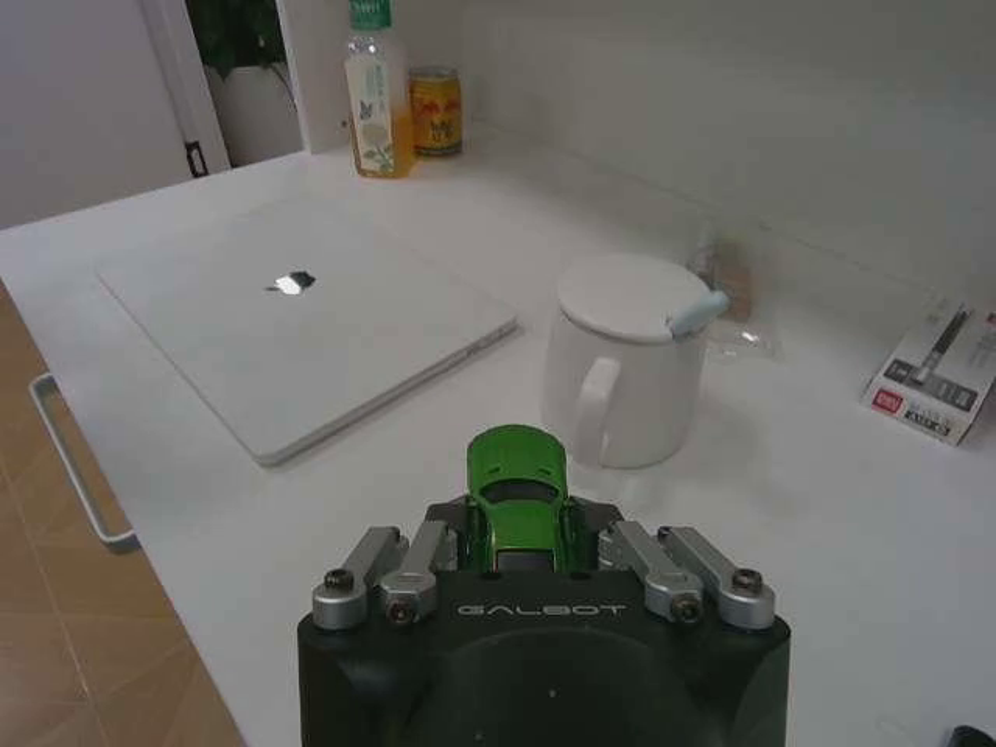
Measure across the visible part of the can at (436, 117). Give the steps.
Real span ≈ 9.4 cm
Edge pixels: (433, 67), (439, 155)
Apparent span = √((439 - 433)² + (155 - 67)²) = 88 px
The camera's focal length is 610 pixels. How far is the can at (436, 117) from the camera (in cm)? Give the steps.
Depth = focal length × real span / apparent span = 610 × 9.4 / 88 = 65.2 cm
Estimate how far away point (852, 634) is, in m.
0.28
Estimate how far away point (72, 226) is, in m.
0.58
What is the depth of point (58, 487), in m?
1.28
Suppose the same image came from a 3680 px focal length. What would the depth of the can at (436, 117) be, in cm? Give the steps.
Depth = focal length × real span / apparent span = 3680 × 9.4 / 88 = 393.1 cm
